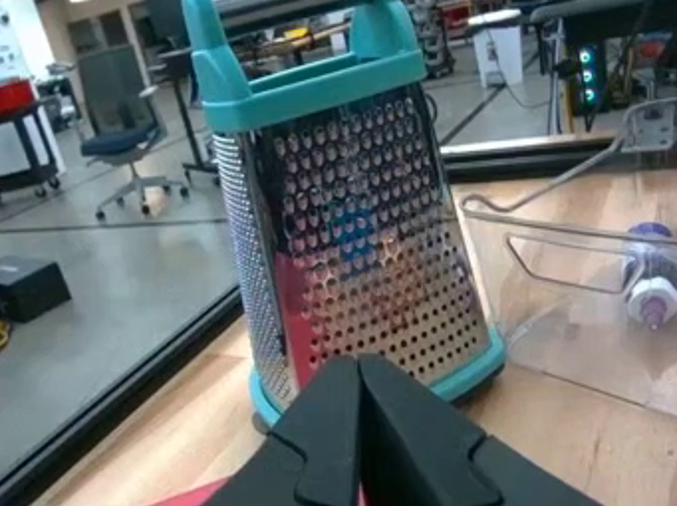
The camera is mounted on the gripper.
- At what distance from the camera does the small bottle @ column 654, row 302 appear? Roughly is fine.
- 40 centimetres
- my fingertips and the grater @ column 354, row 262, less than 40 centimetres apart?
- yes
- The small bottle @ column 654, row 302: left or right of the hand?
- right
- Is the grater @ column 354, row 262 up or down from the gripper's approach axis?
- down
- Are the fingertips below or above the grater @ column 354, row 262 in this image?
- below
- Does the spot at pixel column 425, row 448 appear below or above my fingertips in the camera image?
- below
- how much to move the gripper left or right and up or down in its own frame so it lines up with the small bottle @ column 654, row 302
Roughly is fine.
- right 21 centimetres, down 10 centimetres
